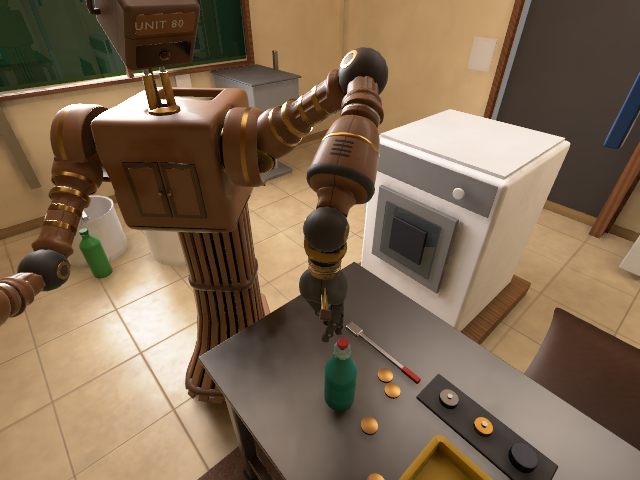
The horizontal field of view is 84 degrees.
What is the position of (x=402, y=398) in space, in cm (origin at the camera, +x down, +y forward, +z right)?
(39.8, 89.0, 20.7)

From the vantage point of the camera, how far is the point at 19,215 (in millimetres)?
2767

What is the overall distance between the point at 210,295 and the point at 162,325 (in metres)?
0.861

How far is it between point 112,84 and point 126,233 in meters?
1.160

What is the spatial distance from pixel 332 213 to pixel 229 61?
3410mm

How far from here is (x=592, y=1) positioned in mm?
2457

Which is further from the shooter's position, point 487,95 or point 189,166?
point 487,95

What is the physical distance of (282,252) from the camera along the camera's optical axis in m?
2.638

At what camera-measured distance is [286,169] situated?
3673mm

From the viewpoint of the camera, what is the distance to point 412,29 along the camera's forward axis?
11.243 feet

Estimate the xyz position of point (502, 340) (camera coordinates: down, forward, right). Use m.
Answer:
(0.568, 2.002, 1.031)

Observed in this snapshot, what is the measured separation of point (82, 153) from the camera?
87.8cm

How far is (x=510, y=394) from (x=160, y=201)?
3.432 ft

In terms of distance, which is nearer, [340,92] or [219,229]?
[340,92]

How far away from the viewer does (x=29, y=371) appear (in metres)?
1.832

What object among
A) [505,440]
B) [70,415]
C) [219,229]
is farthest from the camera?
[70,415]

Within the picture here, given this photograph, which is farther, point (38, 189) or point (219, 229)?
point (38, 189)

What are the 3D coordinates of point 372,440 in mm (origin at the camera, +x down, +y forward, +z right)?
(458, 809, 120)

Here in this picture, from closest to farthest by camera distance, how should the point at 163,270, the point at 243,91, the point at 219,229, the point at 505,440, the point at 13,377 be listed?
1. the point at 505,440
2. the point at 219,229
3. the point at 243,91
4. the point at 13,377
5. the point at 163,270

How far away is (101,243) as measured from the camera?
8.022 feet

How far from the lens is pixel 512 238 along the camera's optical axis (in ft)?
5.743

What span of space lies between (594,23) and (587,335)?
7.923 ft

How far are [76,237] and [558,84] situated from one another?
371.8 centimetres
